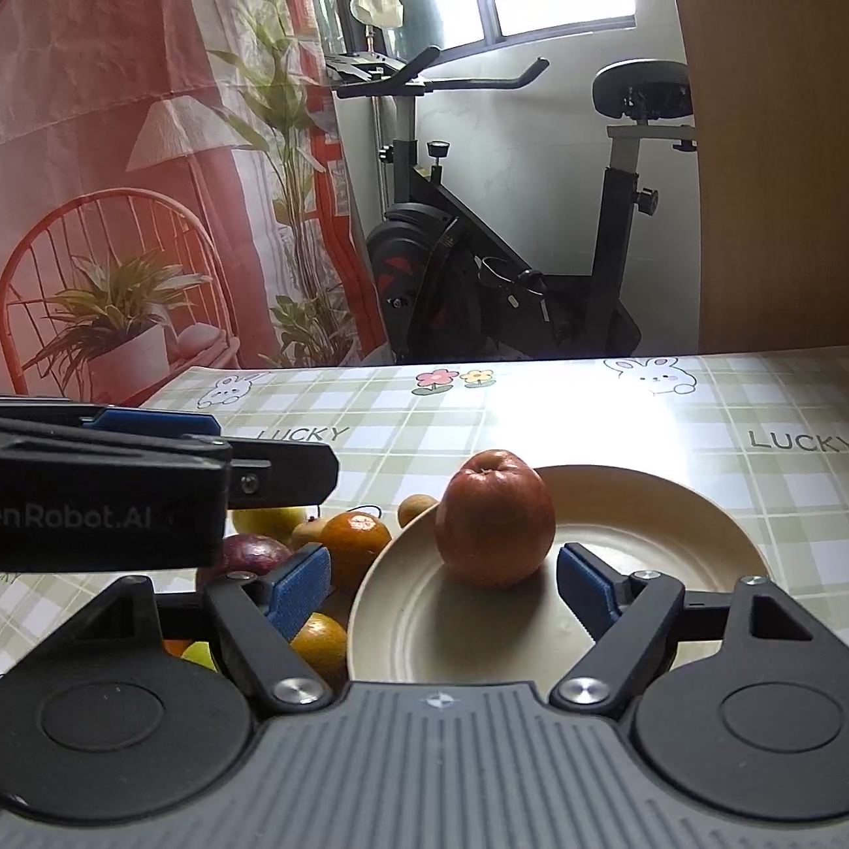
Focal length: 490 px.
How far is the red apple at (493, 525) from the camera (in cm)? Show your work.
Actual size ~ 6.3 cm
Opposite edges: (466, 581), (525, 463)
Apparent size = sqrt((525 - 466)**2 + (581 - 463)**2) = 132 px
Distance from the camera = focal length * actual size / apparent size = 490 * 6.3 / 132 = 23.4 cm
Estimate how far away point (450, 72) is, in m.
1.132
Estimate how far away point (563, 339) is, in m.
1.049
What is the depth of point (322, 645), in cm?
19.1
